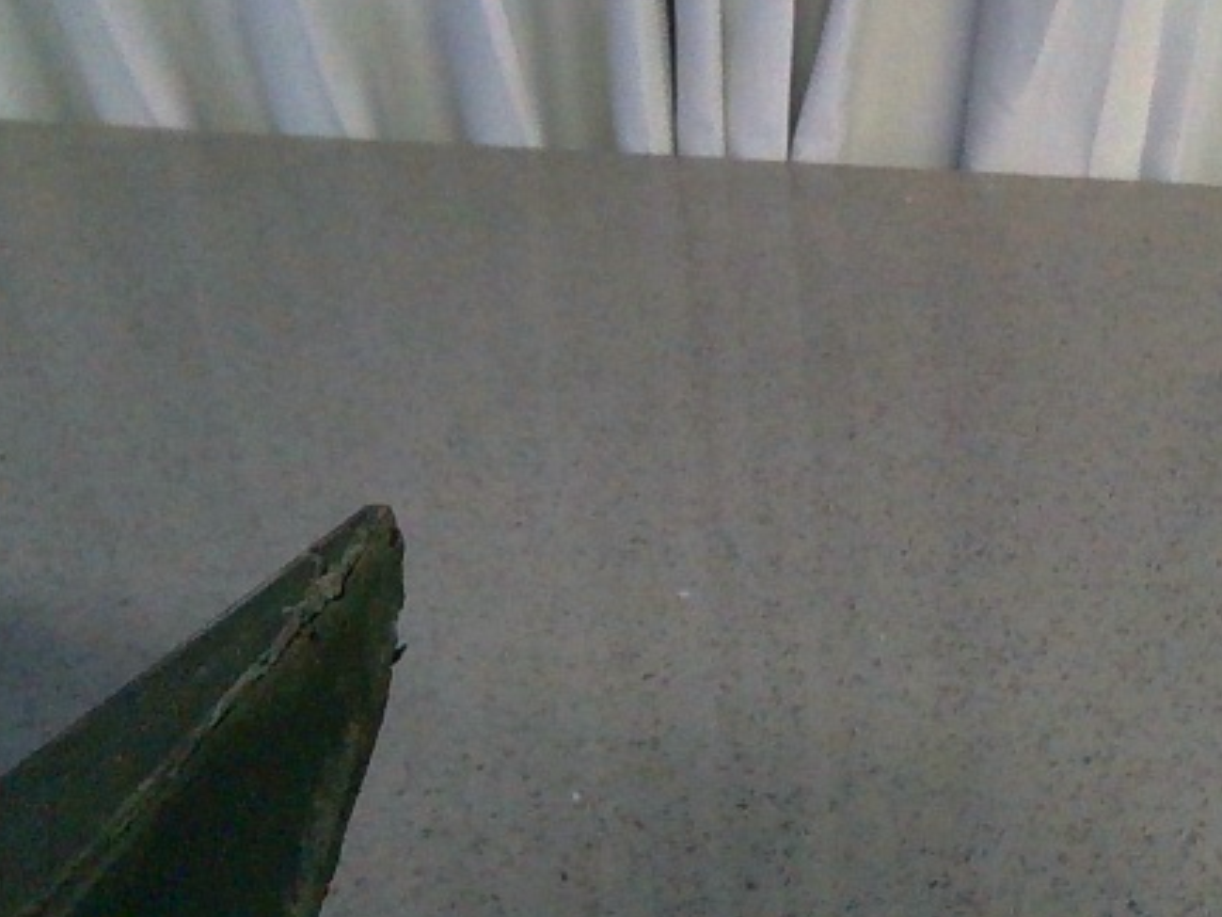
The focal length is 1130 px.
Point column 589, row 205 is 0 cm above the work surface.
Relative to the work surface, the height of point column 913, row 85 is 6 cm.
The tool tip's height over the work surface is 23 cm.
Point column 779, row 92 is 5 cm above the work surface.
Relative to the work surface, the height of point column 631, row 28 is 9 cm.
